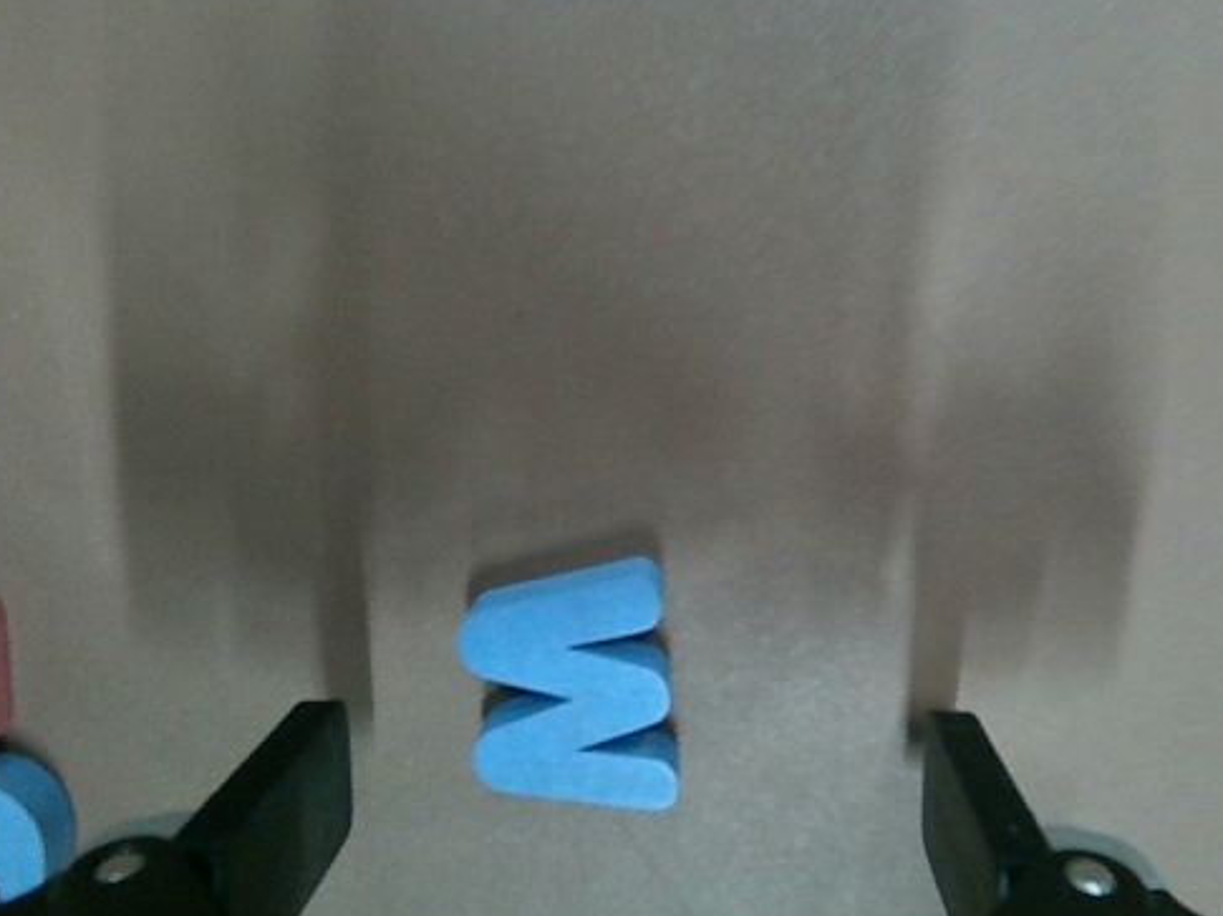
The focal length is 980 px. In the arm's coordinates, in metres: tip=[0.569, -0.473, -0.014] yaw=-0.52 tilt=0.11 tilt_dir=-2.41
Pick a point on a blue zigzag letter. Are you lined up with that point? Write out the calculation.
Blue zigzag letter: at (578, 743)
Going straight down, the gripper lands at: (640, 759)
Gap right in the image: about -0.008 m
Gap up in the image: about 0.012 m
Image right, in the arm's axes = (cos(yaw), sin(yaw)) = (cos(-0.52), sin(-0.52)) = (0.868, -0.497)
Image up, in the arm's axes = (-sin(yaw), cos(yaw)) = (0.497, 0.868)
Move = gap right * image right + gap up * image up = -0.008 * (0.868, -0.497) + 0.012 * (0.497, 0.868) = (-0.001, 0.014) m
New position = tip + move = (0.569, -0.473) + (-0.001, 0.014) = (0.568, -0.459) m
Length of the move = sqrt((-0.001)^2 + 0.014^2) = 0.014 m
Lined up (within 0.02 m)? 0.014 < 0.02, so yes
